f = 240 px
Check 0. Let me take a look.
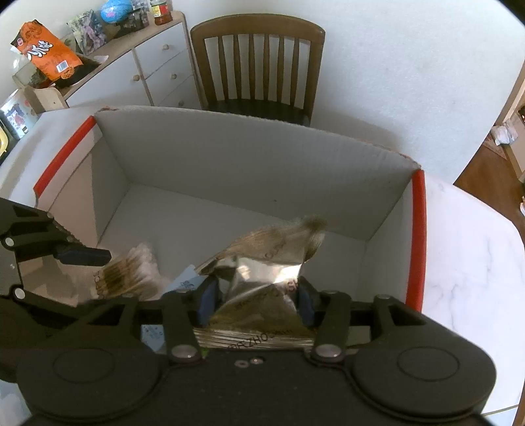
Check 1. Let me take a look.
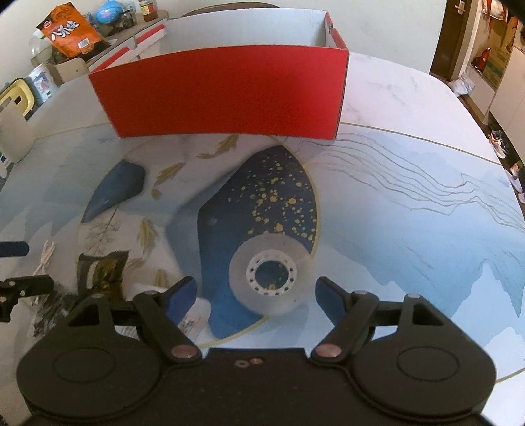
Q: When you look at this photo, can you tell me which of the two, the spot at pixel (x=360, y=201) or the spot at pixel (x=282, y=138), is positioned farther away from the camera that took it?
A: the spot at pixel (x=282, y=138)
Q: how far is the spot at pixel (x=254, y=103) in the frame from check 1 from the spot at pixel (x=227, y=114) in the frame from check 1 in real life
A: 3.4 cm
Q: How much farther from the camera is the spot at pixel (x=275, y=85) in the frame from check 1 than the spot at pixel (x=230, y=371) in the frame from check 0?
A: 15.0 cm
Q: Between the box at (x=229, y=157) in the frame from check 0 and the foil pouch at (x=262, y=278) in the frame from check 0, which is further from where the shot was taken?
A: the box
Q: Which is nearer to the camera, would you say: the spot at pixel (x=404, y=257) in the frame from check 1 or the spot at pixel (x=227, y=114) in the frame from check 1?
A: the spot at pixel (x=404, y=257) in the frame from check 1
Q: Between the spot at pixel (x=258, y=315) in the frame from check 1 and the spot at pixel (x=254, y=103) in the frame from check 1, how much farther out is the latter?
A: 5.6 cm
